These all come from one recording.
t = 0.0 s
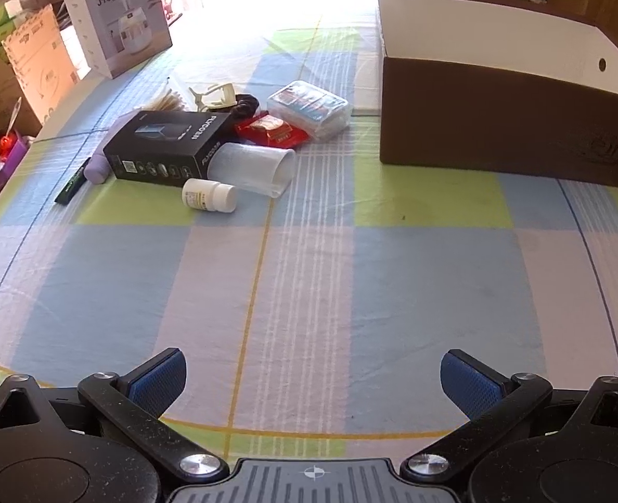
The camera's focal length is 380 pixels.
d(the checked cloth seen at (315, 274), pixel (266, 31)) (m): 0.519
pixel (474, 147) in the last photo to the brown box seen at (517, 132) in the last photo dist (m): 0.046
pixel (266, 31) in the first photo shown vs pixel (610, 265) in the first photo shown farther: pixel (266, 31) in the first photo shown
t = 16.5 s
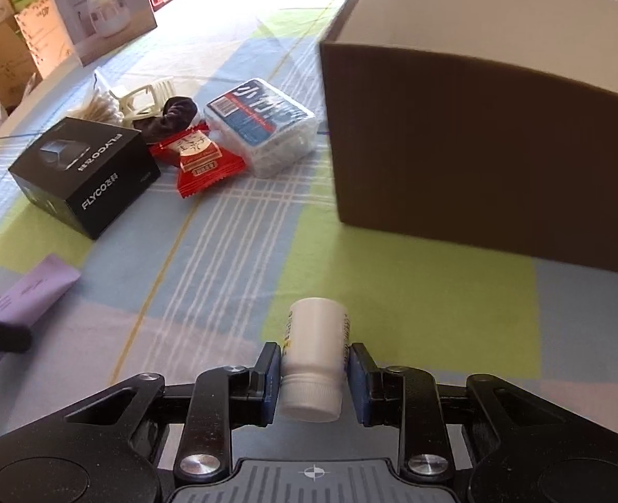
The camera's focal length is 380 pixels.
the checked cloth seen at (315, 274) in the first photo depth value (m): 0.307
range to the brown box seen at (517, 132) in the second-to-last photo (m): 0.319
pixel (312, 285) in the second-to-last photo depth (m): 0.302
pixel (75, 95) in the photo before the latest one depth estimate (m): 0.560
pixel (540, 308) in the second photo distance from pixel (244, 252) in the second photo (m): 0.178
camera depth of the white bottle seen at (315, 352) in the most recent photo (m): 0.128
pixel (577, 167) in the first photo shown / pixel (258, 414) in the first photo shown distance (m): 0.386
